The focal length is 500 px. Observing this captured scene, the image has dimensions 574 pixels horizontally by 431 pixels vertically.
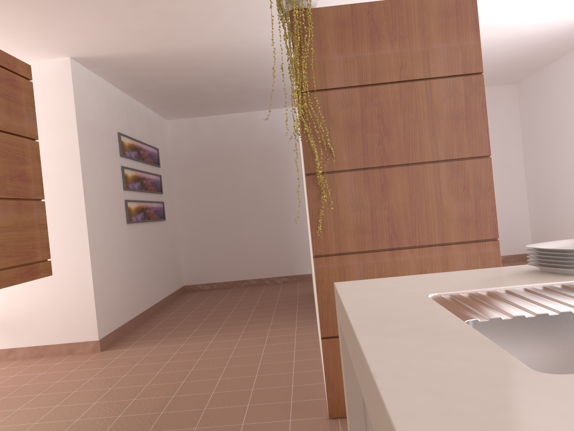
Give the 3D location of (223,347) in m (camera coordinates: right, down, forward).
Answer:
(-0.50, 1.05, 3.96)

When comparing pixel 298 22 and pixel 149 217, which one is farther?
pixel 149 217

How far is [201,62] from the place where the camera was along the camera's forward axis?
15.3 feet

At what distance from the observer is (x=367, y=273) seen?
7.92 feet

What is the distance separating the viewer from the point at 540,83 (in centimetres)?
635

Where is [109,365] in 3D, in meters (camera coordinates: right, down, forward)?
(-1.35, 1.14, 3.78)

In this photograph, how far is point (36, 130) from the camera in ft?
9.23

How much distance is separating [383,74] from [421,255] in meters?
0.89

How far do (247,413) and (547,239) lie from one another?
5439 mm

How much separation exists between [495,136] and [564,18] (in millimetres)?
2714

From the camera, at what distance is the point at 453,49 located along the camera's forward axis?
2388 millimetres

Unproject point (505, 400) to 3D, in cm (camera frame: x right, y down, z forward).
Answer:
(25, 21, 56)

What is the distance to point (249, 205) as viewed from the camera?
716 cm

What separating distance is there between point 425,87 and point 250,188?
4.92 metres

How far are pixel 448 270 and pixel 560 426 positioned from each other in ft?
6.49

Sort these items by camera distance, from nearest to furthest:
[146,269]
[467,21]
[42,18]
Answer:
[467,21] → [42,18] → [146,269]

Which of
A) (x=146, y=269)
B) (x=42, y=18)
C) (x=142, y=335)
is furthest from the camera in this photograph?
(x=146, y=269)

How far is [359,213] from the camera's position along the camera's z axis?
7.92ft

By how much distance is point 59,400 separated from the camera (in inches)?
122

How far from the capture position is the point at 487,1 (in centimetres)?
386

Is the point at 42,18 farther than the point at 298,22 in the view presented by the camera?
Yes

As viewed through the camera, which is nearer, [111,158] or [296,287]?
[111,158]

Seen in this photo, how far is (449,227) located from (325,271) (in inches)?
25.0
